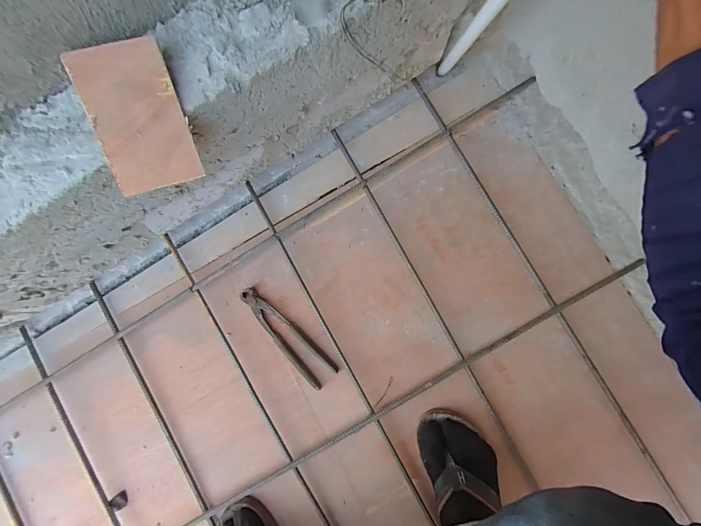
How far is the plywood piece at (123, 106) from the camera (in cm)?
30.9
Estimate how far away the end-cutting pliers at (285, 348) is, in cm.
56.5
